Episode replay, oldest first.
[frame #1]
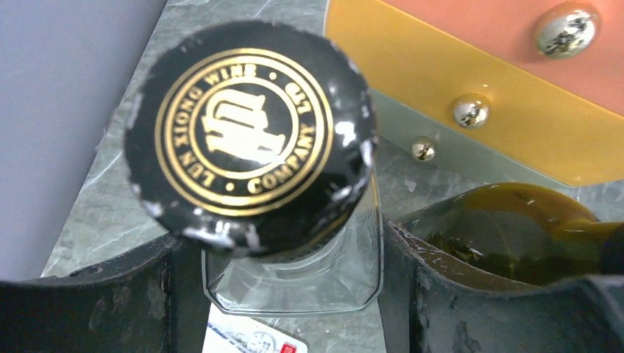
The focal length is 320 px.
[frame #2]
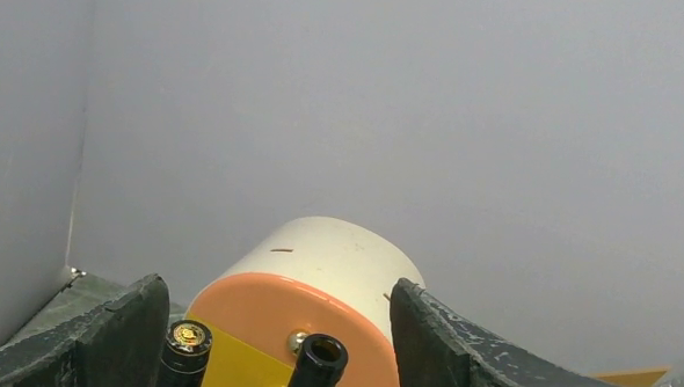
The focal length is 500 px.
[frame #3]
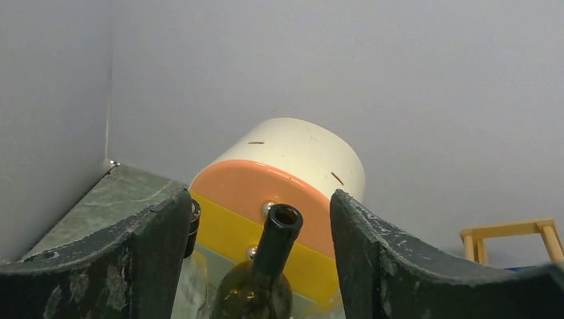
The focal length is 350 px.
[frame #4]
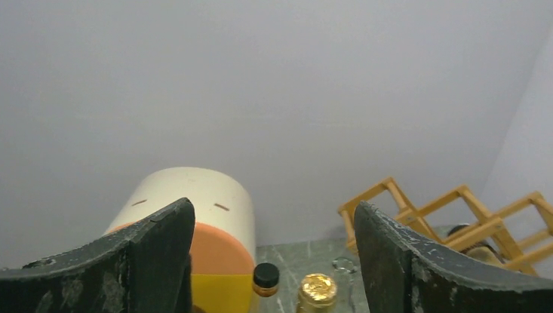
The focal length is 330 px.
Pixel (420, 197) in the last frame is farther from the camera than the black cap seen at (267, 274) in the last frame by 505 mm.
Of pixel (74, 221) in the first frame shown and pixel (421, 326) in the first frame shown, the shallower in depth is pixel (421, 326) in the first frame shown.
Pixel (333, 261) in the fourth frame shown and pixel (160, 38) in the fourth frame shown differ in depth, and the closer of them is pixel (160, 38) in the fourth frame shown.
